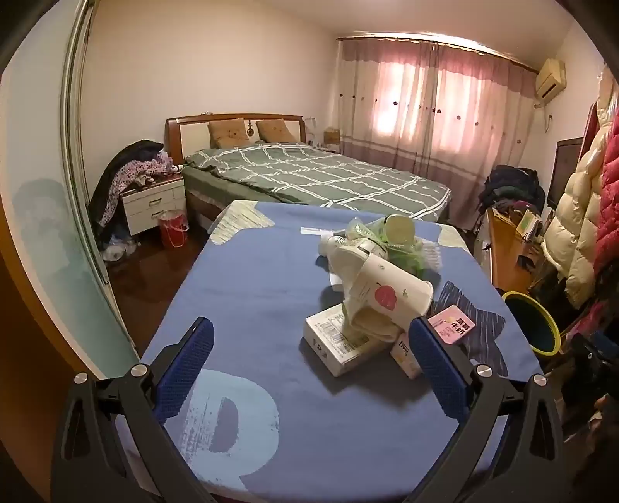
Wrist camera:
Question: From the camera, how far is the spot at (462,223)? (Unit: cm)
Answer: 268.1 centimetres

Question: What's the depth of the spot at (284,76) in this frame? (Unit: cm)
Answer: 253.7 centimetres

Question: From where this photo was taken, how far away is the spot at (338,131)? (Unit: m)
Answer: 3.469 metres

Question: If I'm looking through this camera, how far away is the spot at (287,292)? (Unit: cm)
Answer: 36.7 centimetres

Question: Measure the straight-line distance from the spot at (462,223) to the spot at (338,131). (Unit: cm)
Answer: 236.4 centimetres

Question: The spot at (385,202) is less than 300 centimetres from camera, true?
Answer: yes

